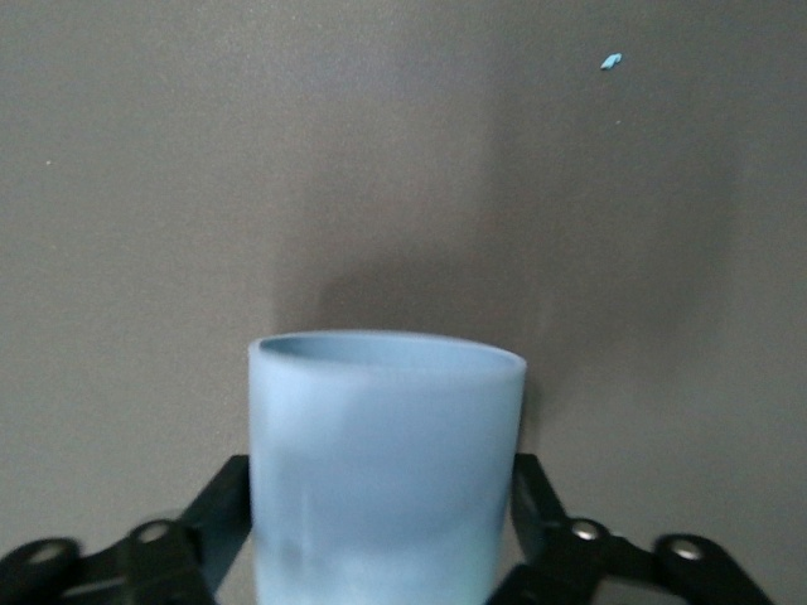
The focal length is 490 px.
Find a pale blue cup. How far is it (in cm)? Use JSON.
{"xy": [385, 431], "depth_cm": 11.2}
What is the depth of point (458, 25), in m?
0.17
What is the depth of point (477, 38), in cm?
17.1
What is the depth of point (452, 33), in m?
0.17
